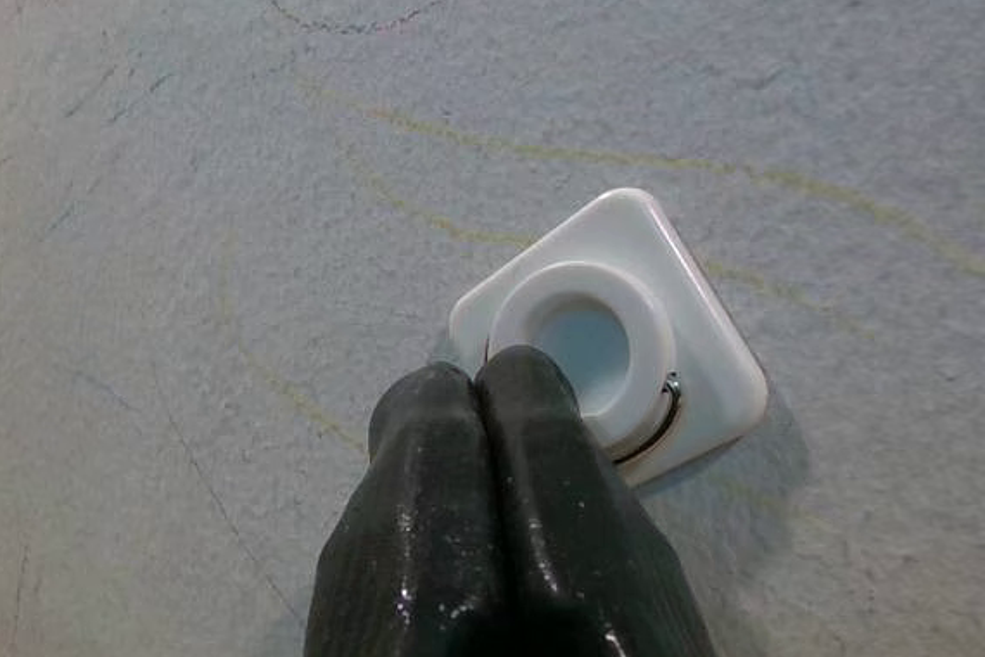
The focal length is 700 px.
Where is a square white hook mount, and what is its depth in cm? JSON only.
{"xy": [610, 293], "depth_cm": 10.1}
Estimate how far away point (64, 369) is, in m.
0.20
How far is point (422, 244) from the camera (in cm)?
13.0
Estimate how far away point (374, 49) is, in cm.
13.7
